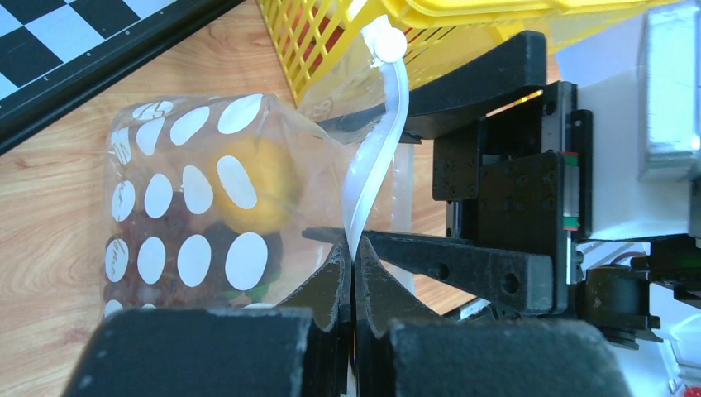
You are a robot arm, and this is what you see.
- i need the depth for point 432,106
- ~16.1 cm
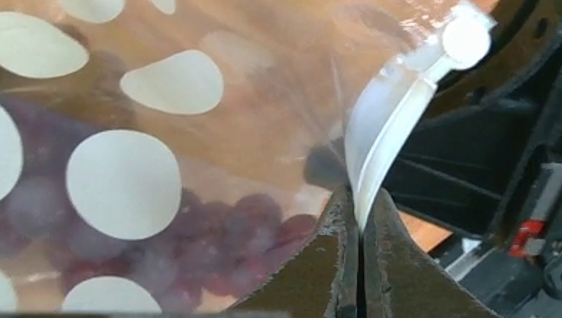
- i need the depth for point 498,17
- ~22.3 cm
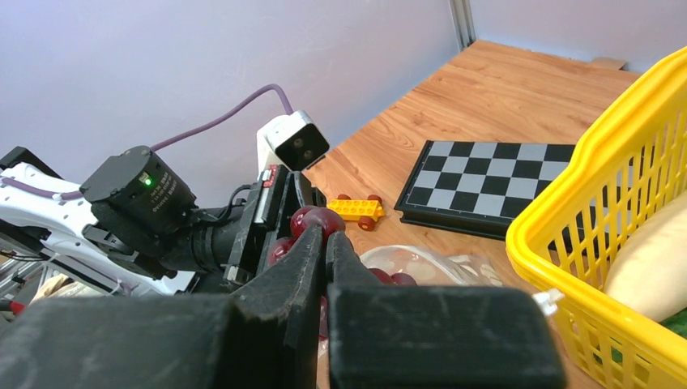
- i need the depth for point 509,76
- ~70.8 cm
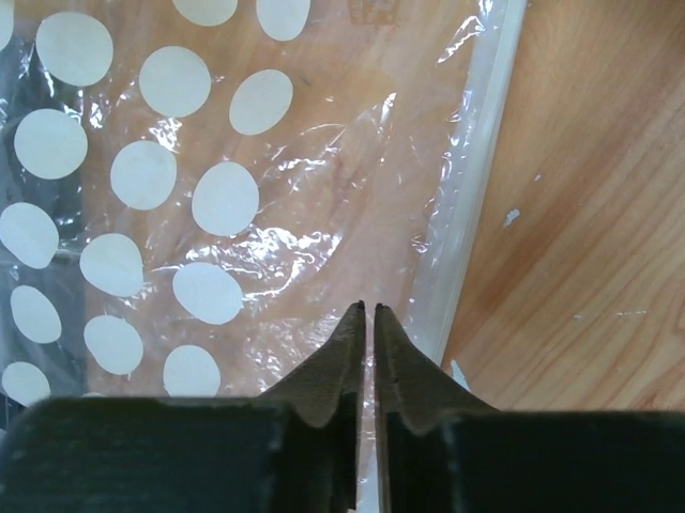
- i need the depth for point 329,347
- ~10.5 cm
